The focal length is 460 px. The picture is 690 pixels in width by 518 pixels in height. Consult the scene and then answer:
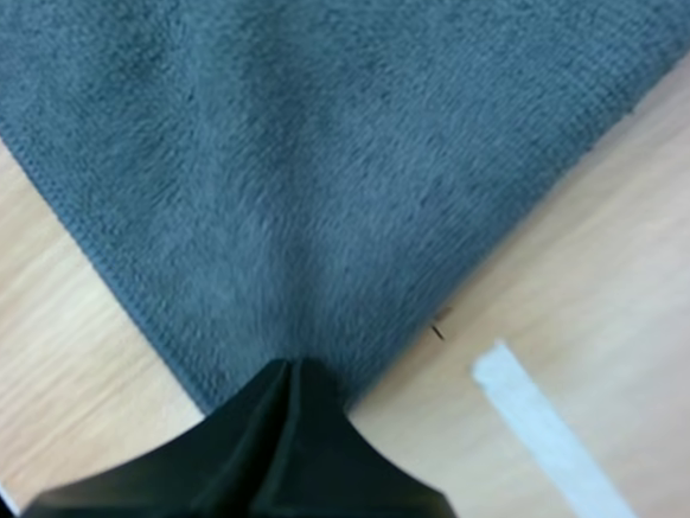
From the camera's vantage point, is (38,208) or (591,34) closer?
(591,34)

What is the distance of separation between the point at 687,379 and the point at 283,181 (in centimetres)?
10.8

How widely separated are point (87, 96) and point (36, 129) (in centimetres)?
1.8

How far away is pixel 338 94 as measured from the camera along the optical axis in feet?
0.362

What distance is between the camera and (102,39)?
11.9 centimetres

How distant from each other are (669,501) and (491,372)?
52mm

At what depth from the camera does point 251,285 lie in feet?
0.383

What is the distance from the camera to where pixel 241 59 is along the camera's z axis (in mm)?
111

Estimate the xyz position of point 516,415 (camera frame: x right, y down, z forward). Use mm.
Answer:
(44, 40, 116)

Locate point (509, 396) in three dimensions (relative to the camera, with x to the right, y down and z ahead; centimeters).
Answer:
(4.2, 3.5, 11.6)

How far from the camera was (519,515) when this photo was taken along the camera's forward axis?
4.65 inches

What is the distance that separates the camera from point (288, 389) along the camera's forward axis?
10.2 centimetres

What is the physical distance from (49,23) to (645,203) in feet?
0.521

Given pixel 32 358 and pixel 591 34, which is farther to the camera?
pixel 32 358

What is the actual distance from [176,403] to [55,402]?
0.041 m

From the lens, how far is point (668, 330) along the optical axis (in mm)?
108

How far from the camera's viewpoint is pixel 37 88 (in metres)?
0.124

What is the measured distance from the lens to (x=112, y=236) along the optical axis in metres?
0.123

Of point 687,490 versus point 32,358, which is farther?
point 32,358

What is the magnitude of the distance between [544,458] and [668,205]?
69 mm

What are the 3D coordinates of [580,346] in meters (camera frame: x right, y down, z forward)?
(0.058, 0.022, 0.112)
